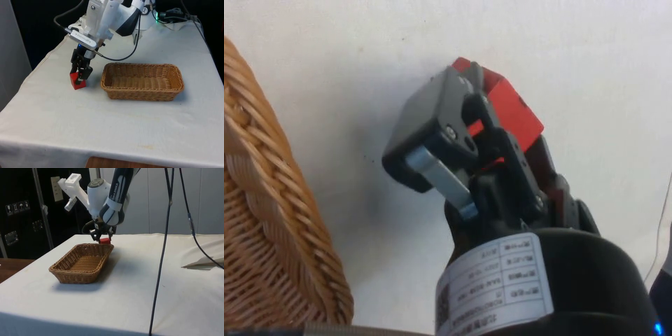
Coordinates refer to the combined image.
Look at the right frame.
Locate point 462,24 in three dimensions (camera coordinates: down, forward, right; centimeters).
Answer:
(-9.0, 25.5, 0.8)

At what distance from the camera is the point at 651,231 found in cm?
45.2

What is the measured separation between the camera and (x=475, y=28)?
26.0 centimetres

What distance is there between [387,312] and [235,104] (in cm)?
22.1

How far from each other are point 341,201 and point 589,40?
20.5 centimetres

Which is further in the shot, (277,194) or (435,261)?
(435,261)

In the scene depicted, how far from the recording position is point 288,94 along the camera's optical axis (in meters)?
0.228

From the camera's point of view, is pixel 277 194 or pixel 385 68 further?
pixel 385 68

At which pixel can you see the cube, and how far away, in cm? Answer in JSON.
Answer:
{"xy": [512, 113], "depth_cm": 23.7}

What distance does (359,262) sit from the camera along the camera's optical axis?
11.75 inches

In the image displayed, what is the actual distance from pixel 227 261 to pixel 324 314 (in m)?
0.061

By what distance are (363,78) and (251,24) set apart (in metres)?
0.061

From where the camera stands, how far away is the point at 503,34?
271mm

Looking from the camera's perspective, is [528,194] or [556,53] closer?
[528,194]

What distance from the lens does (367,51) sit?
0.776 feet

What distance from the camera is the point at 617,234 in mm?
426

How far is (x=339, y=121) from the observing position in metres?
0.247

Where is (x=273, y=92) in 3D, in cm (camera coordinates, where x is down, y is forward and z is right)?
(-4.3, 22.5, -9.2)
